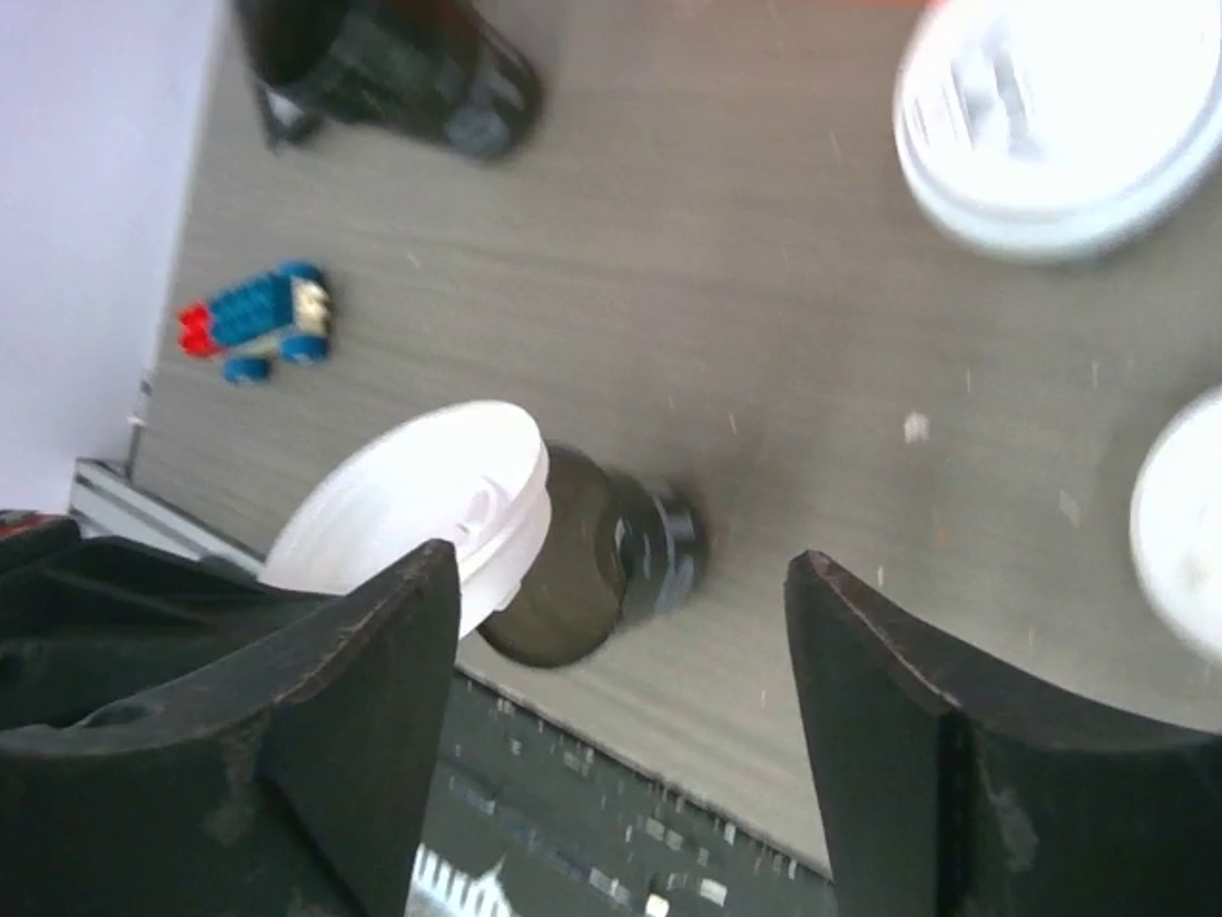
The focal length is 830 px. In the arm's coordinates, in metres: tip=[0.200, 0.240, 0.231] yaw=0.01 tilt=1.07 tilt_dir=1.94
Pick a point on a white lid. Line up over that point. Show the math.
White lid: at (442, 478)
Going straight down, the gripper lands at: (922, 551)
Gap right in the image ≈ -0.086 m
Gap up in the image ≈ 0.023 m
Image right, in the arm's axes = (cos(yaw), sin(yaw)) = (cos(0.01), sin(0.01)) = (1.000, 0.010)
Image up, in the arm's axes = (-sin(yaw), cos(yaw)) = (-0.010, 1.000)
Move = gap right × image right + gap up × image up = -0.086 × (1.000, 0.010) + 0.023 × (-0.010, 1.000) = (-0.086, 0.022) m
Goal = tip + move = (0.200, 0.240) + (-0.086, 0.022) = (0.114, 0.262) m
Distance to move = √((-0.086)² + 0.022²) = 0.089 m
Lined up to begin with (within 0.02 m)? 0.089 ≥ 0.02, so no
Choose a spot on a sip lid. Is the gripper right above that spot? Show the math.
Sip lid: at (1072, 96)
Going straight down, the gripper lands at: (922, 551)
Gap right in the image ≈ 0.069 m
Gap up in the image ≈ 0.123 m
Image right, in the arm's axes = (cos(yaw), sin(yaw)) = (cos(0.01), sin(0.01)) = (1.000, 0.010)
Image up, in the arm's axes = (-sin(yaw), cos(yaw)) = (-0.010, 1.000)
Move = gap right × image right + gap up × image up = 0.069 × (1.000, 0.010) + 0.123 × (-0.010, 1.000) = (0.068, 0.124) m
Goal = tip + move = (0.200, 0.240) + (0.068, 0.124) = (0.268, 0.364) m
Distance to move = √(0.068² + 0.124²) = 0.141 m
Lined up (within 0.02 m)? 0.141 ≥ 0.02, so no
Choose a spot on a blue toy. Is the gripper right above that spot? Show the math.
Blue toy: at (262, 319)
Going straight down, the gripper lands at: (922, 551)
Gap right in the image ≈ -0.376 m
Gap up in the image ≈ 0.141 m
Image right, in the arm's axes = (cos(yaw), sin(yaw)) = (cos(0.01), sin(0.01)) = (1.000, 0.010)
Image up, in the arm's axes = (-sin(yaw), cos(yaw)) = (-0.010, 1.000)
Move = gap right × image right + gap up × image up = -0.376 × (1.000, 0.010) + 0.141 × (-0.010, 1.000) = (-0.377, 0.137) m
Goal = tip + move = (0.200, 0.240) + (-0.377, 0.137) = (-0.177, 0.377) m
Distance to move = √((-0.377)² + 0.137²) = 0.401 m
Lined up (within 0.02 m)? 0.401 ≥ 0.02, so no
